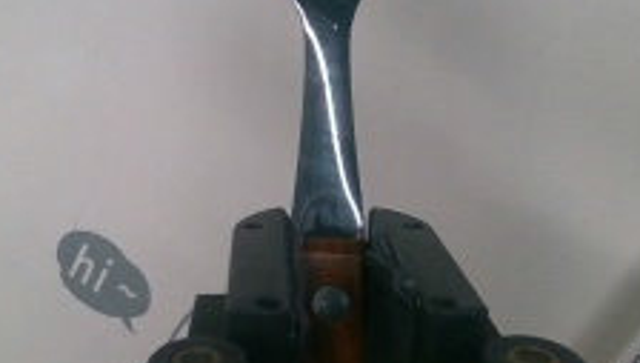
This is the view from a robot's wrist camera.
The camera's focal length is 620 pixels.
Query: How far back from the lens is the fork at (x=327, y=67)?
Result: Approx. 9.7 cm.
Query: Need the closer of the spot at (x=344, y=290) and the spot at (x=487, y=187) to the camera.
Result: The spot at (x=344, y=290).
Query: What distance is the spot at (x=158, y=307) from the camera at?
Result: Approx. 16.5 cm.
Query: Under 10 cm from the camera, the spot at (x=381, y=18)? (Y/N)
Result: N.
Query: Find the distance between the spot at (x=487, y=187) and the fork at (x=327, y=67).
Result: Approx. 7.3 cm.
